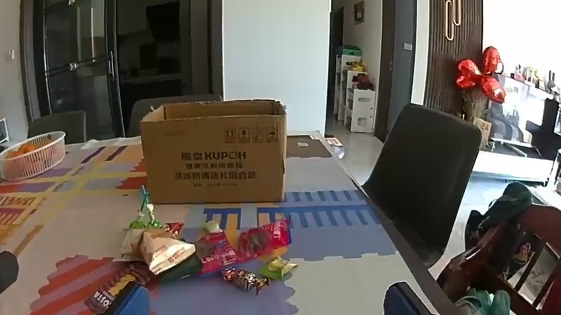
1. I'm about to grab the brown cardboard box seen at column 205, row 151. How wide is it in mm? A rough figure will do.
That'd be about 228 mm.
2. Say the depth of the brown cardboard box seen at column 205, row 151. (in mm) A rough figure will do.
434 mm.
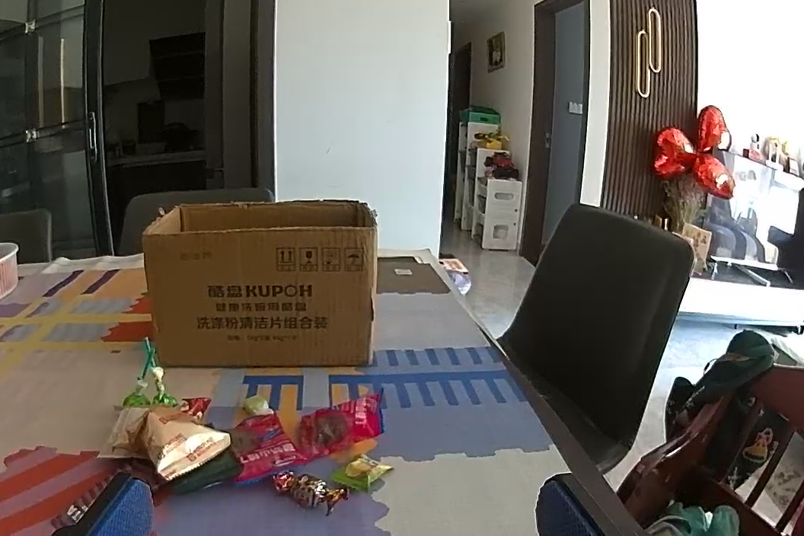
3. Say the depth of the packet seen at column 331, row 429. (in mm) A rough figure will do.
369 mm.
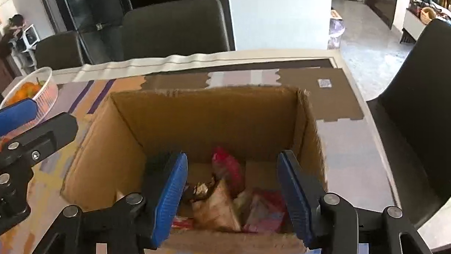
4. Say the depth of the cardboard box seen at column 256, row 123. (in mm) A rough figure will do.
260 mm.
